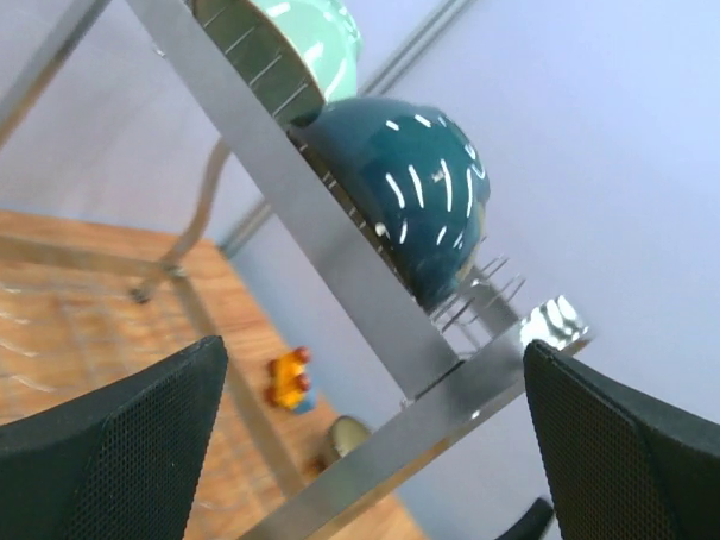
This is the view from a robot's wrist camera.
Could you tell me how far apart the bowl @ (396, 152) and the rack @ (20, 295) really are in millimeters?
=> 500 mm
